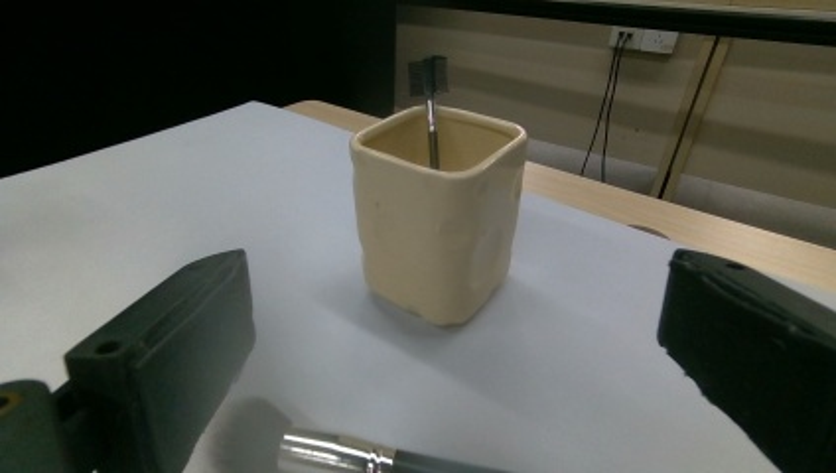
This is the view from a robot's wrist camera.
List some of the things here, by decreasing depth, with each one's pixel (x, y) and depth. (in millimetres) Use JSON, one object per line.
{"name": "white power outlet", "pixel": [635, 40], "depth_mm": 1203}
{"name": "white power outlet", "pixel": [651, 40], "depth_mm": 1185}
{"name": "silver metal handle brush", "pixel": [428, 77], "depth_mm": 269}
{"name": "beige ceramic cup", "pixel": [436, 243], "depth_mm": 221}
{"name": "silver metal handle brush", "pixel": [253, 436], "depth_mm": 209}

